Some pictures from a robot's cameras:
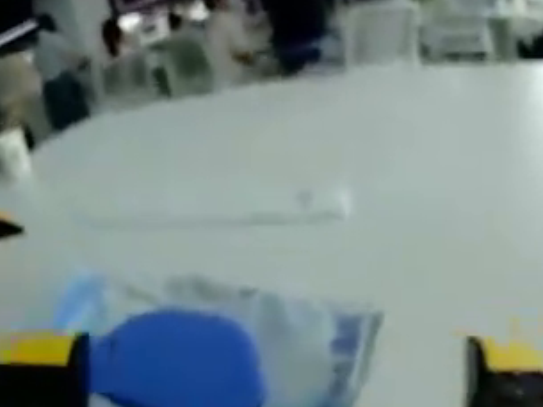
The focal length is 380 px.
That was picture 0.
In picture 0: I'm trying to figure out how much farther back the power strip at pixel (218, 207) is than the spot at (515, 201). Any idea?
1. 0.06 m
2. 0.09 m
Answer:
2
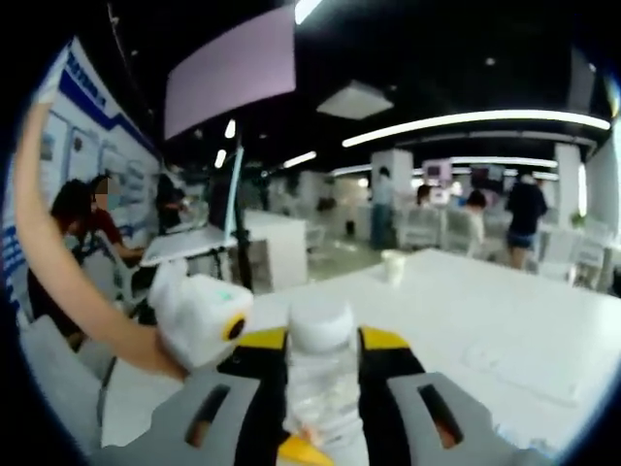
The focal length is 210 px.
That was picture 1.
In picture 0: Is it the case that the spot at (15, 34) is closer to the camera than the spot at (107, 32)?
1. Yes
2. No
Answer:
2
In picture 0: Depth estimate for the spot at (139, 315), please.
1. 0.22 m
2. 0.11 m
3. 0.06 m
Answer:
1
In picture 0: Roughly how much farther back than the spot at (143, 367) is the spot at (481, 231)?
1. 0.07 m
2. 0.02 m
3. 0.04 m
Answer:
1
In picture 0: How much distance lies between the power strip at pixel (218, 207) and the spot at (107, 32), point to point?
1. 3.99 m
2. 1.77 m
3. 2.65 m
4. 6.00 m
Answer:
3
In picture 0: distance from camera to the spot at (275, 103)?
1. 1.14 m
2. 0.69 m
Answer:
2
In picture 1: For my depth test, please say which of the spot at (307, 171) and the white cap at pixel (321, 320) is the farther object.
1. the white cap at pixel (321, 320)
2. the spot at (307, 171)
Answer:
2
